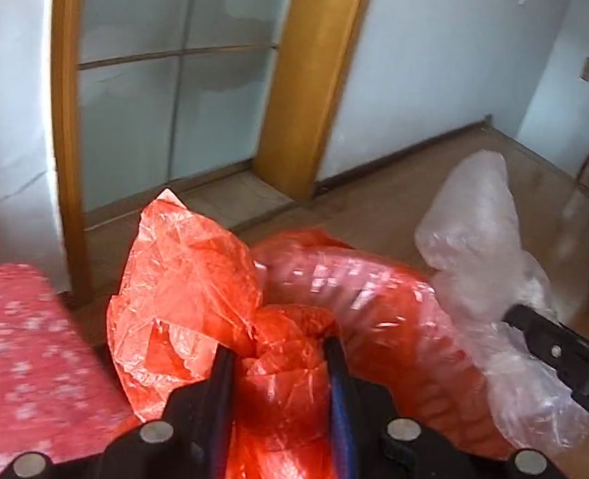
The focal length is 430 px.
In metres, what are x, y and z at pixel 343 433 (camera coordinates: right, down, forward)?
(0.010, 0.039, 0.080)

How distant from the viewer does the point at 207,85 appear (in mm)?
1400

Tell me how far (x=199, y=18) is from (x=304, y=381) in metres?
1.36

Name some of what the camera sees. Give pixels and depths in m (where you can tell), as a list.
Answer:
- clear bag (483, 240)
- red bin (352, 281): 0.383 m
- crumpled orange-red plastic bag (187, 295): 0.121 m

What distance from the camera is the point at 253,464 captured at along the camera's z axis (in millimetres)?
105

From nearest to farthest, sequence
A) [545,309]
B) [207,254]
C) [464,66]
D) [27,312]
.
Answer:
[207,254] < [545,309] < [27,312] < [464,66]

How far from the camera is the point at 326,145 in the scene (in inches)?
64.16

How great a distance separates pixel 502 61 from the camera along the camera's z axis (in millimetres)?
2879

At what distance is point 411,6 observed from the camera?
1522 mm

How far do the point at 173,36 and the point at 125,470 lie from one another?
134.1cm

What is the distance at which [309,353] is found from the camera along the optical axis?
10.6 cm

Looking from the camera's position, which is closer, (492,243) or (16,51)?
(492,243)

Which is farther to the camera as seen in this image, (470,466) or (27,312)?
(27,312)

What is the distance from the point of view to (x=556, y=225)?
7.833 ft

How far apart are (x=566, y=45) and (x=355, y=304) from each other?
529.8 centimetres

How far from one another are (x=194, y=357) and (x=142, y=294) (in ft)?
0.09

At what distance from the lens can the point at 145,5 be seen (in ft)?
3.39

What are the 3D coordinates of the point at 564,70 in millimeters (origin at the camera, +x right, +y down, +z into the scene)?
(3229, -2026, 4014)
